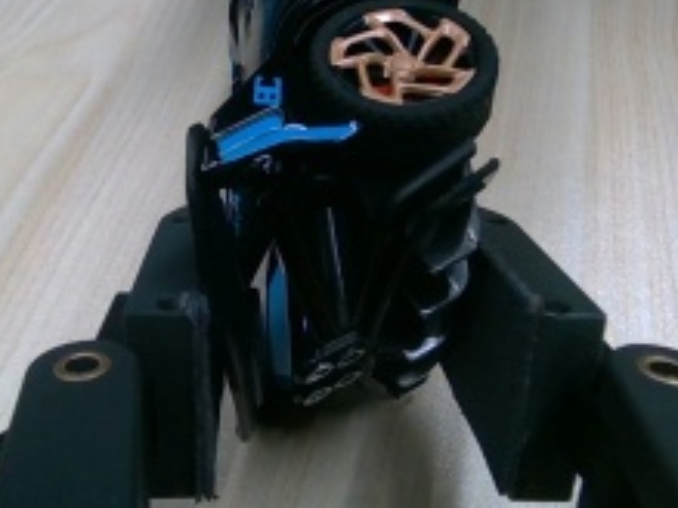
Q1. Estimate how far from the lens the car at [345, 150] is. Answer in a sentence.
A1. I'd say 0.064 metres.

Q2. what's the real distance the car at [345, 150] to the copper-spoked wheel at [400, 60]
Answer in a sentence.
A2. I'd say 0.010 metres.

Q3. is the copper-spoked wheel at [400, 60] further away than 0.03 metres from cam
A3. Yep.

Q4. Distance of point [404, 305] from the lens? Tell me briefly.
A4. Depth: 0.078 metres.

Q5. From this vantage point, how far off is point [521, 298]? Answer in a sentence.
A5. Its depth is about 0.075 metres.

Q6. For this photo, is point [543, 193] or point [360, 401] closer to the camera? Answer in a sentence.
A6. Point [360, 401] is closer.

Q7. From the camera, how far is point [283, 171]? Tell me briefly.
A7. Somewhere near 0.069 metres.

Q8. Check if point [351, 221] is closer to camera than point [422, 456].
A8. Yep.

